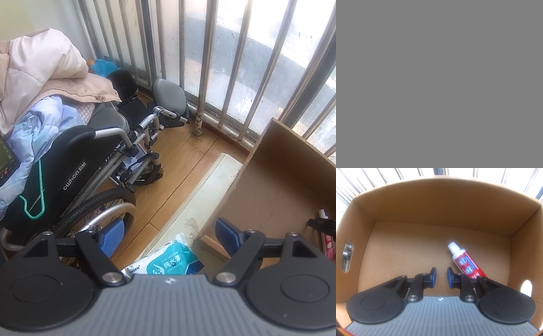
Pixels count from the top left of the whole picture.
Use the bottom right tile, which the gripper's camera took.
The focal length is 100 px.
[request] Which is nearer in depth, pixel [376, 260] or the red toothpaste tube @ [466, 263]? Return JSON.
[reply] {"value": "red toothpaste tube @ [466, 263]"}
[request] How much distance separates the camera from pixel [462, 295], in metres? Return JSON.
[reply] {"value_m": 0.065}
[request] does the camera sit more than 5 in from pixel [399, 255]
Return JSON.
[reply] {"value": true}
